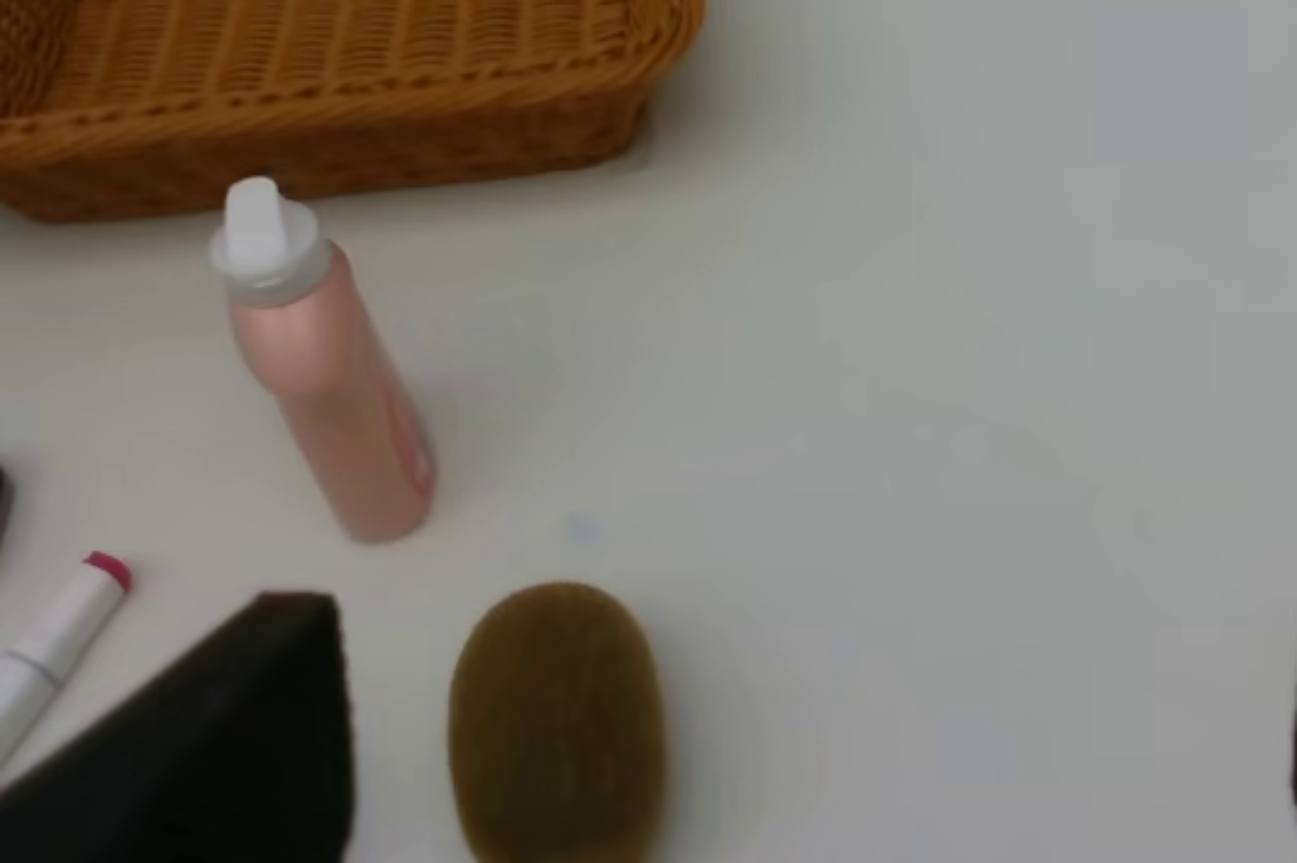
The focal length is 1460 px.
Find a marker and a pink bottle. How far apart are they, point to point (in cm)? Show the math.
Marker: pixel (67, 625), depth ≈ 42.4 cm
Pink bottle: pixel (301, 315), depth ≈ 37.3 cm
Gap across the image ≈ 12.2 cm
Depth gap = 42.4 − 37.3 = 5.1 cm
Distance = √(gap across the image² + depth gap²) = √(12.2² + 5.1²) = 13.2 cm
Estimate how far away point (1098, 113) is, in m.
0.54
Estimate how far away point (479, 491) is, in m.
0.45
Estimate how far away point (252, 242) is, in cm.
36.6
